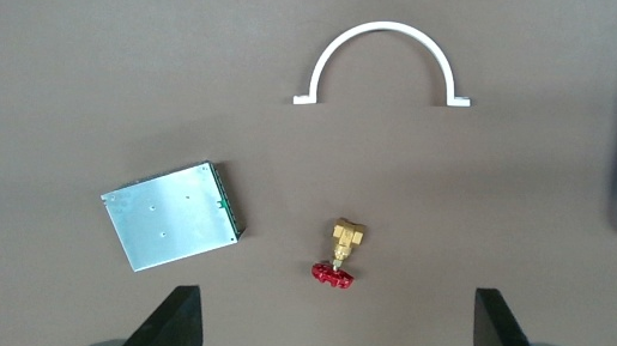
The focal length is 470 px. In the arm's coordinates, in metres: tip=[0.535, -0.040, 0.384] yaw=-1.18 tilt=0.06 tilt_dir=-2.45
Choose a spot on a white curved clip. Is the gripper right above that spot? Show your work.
White curved clip: pixel (380, 25)
Spot straight below the gripper: (352, 143)
Offset right in the picture ≈ 0.033 m
Offset up in the picture ≈ 0.133 m
Picture right, in the arm's axes = (cos(yaw), sin(yaw)) = (cos(-1.18), sin(-1.18)) = (0.381, -0.925)
Picture up, in the arm's axes = (-sin(yaw), cos(yaw)) = (0.925, 0.381)
Move = offset right × picture right + offset up × picture up = 0.033 × (0.381, -0.925) + 0.133 × (0.925, 0.381) = (0.136, 0.020) m
Target = tip + move = (0.535, -0.040) + (0.136, 0.020) = (0.671, -0.020) m
Distance to move = √(0.136² + 0.020²) = 0.137 m
Lined up (within 0.02 m)? 0.137 ≥ 0.02, so no
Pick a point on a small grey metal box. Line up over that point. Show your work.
Small grey metal box: pixel (173, 216)
Spot straight below the gripper: (352, 143)
Offset right in the picture ≈ -0.205 m
Offset up in the picture ≈ -0.073 m
Picture right, in the arm's axes = (cos(yaw), sin(yaw)) = (cos(-1.18), sin(-1.18)) = (0.381, -0.925)
Picture up, in the arm's axes = (-sin(yaw), cos(yaw)) = (0.925, 0.381)
Move = offset right × picture right + offset up × picture up = -0.205 × (0.381, -0.925) + (-0.073) × (0.925, 0.381) = (-0.146, 0.162) m
Target = tip + move = (0.535, -0.040) + (-0.146, 0.162) = (0.389, 0.122) m
Distance to move = √((-0.146)² + 0.162²) = 0.218 m
Already lined up (within 0.02 m)? 0.218 ≥ 0.02, so no
